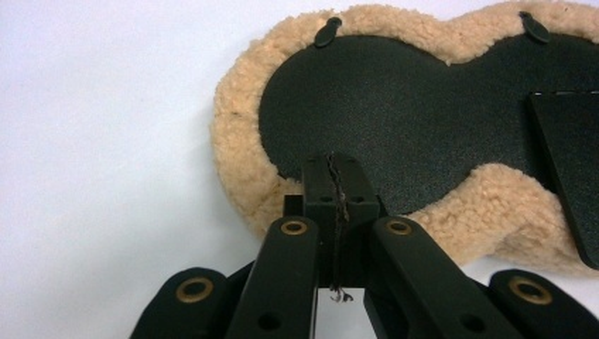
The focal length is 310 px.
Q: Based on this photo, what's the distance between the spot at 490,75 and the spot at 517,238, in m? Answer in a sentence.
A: Going straight from the spot at 490,75 to the spot at 517,238 covers 0.088m.
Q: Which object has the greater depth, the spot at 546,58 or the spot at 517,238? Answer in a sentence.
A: When the spot at 546,58 and the spot at 517,238 are compared by camera distance, the farther is the spot at 546,58.
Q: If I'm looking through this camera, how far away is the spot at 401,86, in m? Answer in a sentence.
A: The camera sees the spot at 401,86 at a depth of 0.149m.
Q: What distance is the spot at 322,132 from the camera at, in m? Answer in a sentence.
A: From the viewpoint of this photo, the spot at 322,132 is 0.136m away.
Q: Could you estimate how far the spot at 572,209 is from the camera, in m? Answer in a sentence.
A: The spot at 572,209 sits 0.106m from the camera.
